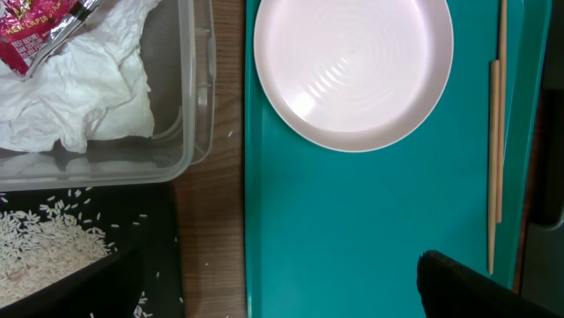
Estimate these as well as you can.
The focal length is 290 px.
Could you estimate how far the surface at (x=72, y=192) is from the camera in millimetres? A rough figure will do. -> 254
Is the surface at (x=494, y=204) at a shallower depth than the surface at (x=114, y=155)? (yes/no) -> No
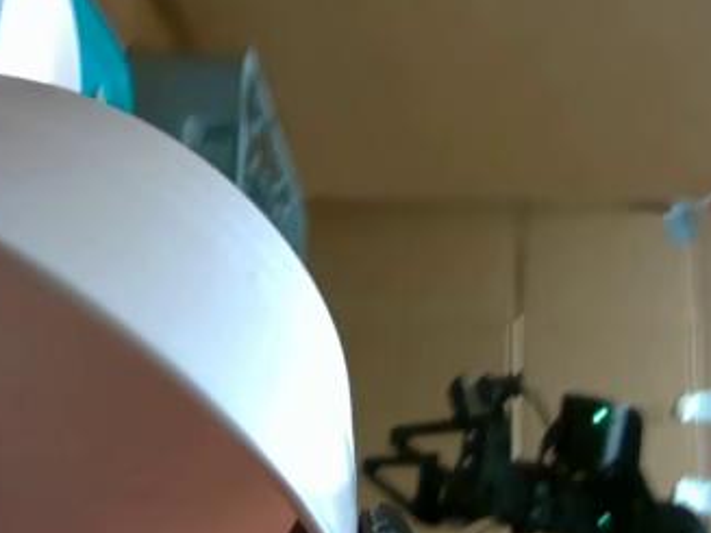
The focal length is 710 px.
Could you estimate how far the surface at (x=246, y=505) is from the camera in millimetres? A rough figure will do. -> 133
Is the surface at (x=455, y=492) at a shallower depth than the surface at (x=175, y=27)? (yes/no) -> Yes
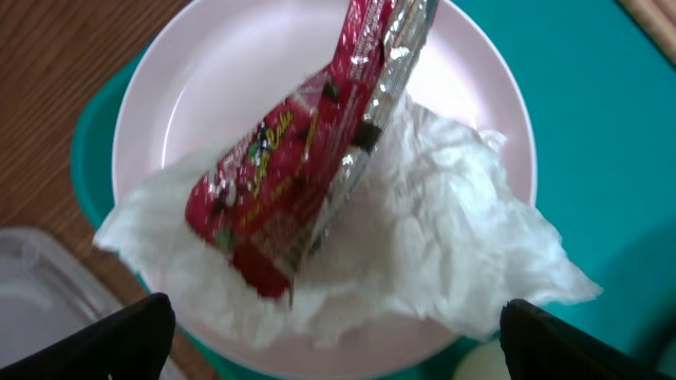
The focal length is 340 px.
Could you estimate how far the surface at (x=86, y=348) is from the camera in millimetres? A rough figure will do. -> 63
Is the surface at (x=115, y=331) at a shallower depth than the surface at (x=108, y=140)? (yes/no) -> Yes
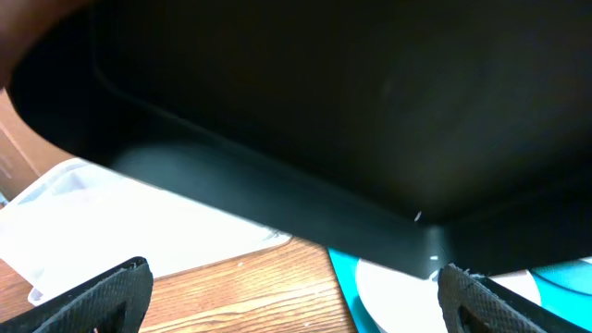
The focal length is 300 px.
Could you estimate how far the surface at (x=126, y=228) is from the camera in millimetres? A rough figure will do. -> 365
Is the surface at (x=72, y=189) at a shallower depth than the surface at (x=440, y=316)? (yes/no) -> No
